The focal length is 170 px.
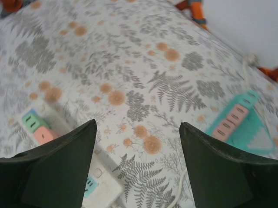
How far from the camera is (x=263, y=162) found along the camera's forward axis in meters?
0.060

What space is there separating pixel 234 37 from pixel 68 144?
1.664 ft

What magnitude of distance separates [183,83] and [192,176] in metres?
0.352

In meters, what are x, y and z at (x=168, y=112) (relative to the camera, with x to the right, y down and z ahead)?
(0.069, 0.022, 0.417)

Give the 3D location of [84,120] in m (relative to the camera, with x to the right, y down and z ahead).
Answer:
(-0.137, 0.043, 0.424)

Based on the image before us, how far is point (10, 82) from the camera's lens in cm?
48.0

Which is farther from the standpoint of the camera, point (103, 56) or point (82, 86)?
point (103, 56)

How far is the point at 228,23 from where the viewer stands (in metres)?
0.443

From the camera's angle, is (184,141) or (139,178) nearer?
(184,141)

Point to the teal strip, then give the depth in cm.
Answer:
(243, 136), 34.3 cm

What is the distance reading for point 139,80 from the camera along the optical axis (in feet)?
1.491

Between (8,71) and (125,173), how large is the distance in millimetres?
448

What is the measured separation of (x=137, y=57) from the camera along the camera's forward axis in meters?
0.481

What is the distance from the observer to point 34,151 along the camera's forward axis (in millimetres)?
80

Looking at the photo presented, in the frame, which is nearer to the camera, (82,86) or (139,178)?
(139,178)

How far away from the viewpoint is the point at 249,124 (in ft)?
1.156

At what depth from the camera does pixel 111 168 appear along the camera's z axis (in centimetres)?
37.9

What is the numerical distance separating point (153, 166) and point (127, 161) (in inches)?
2.36
